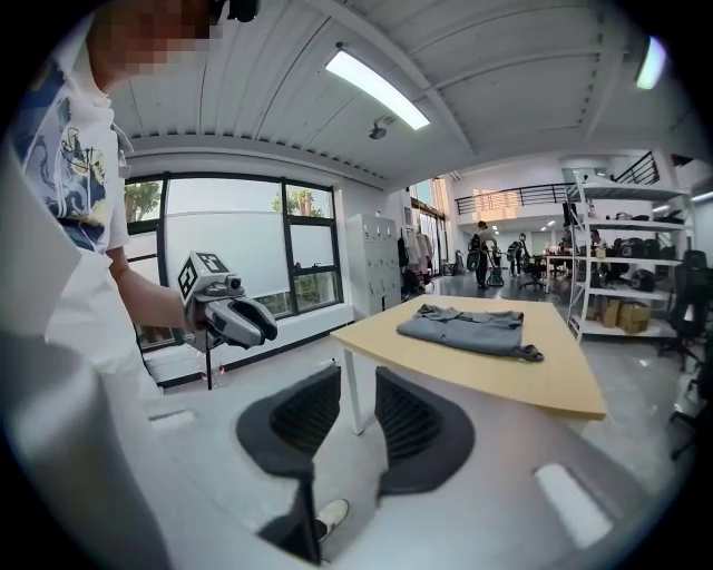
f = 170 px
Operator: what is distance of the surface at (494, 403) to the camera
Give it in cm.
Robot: The depth is 28.7 cm.
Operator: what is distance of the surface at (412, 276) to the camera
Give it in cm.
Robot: The depth is 374.2 cm.
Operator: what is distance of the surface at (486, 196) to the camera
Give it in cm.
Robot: The depth is 515.5 cm.
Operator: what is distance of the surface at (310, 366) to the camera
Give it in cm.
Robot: The depth is 177.9 cm.
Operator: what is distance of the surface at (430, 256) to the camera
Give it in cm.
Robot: The depth is 398.8 cm.
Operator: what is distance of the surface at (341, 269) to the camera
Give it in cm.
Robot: The depth is 305.1 cm.
